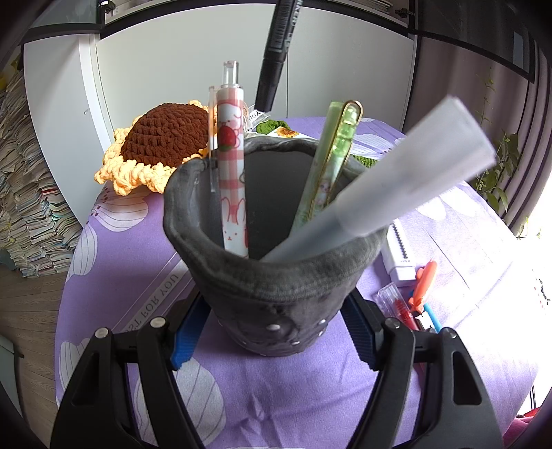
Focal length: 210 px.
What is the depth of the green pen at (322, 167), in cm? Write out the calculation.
Real size ≈ 1.0 cm
Edges: (311, 164), (340, 173)
Size in pixels = √((340 − 311)² + (173 − 164)²) = 30 px
Depth = focal length × real size / size in pixels = 210 × 1.0 / 30 = 7.0 cm
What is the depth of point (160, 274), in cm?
14.8
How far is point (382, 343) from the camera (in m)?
0.065
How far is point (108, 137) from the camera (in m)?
0.410
